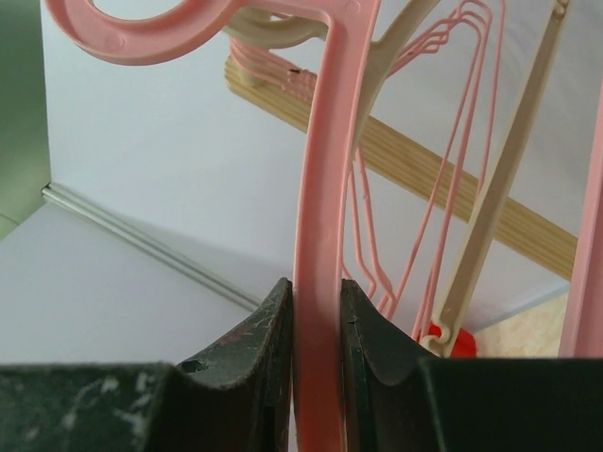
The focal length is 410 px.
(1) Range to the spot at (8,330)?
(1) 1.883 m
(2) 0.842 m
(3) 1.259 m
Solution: (2)
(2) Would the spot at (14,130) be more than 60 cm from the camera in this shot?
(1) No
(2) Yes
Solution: (2)
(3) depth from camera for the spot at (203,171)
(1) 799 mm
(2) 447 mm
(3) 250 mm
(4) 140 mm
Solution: (1)
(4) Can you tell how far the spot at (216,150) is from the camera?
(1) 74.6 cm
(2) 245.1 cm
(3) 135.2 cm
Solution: (1)
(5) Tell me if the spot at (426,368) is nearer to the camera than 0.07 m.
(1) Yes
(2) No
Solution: (1)
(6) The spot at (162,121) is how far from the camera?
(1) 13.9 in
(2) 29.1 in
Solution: (2)
